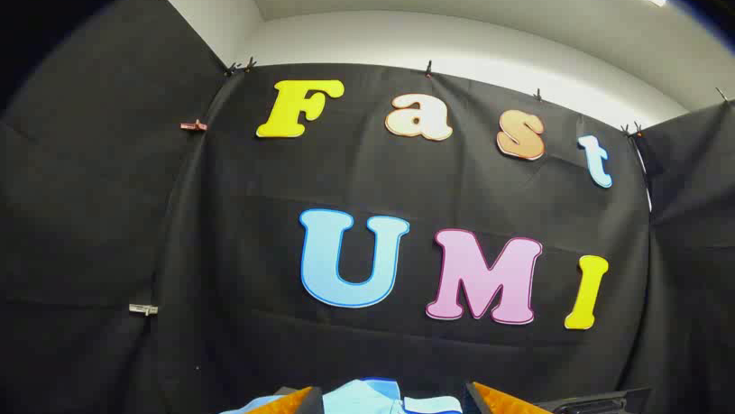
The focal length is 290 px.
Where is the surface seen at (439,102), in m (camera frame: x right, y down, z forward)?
(0.272, -0.497, 1.080)

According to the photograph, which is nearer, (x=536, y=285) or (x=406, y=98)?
(x=536, y=285)

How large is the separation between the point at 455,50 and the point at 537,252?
1.197 metres

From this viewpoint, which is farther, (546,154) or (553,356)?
(546,154)

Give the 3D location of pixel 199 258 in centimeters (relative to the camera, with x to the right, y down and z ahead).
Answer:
(-59.7, 17.5, 88.7)

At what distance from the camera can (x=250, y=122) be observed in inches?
42.07

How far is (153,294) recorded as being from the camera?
0.755m

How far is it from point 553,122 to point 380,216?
0.930 meters

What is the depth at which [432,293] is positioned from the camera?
0.818 metres

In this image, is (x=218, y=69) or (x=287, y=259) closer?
(x=287, y=259)

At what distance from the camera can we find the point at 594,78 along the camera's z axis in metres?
1.214

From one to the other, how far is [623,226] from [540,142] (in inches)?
22.09

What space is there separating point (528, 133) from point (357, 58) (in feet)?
2.838

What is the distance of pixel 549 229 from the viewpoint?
0.883m

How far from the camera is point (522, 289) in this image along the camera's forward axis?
0.811 m

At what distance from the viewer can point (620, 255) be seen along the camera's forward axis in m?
0.839

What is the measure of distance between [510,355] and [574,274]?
41.4 centimetres

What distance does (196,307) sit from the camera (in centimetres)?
82.3

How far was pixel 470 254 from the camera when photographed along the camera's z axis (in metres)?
0.857

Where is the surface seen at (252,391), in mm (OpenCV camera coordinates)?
(-414, 671, 717)

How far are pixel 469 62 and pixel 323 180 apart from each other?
39.03 inches
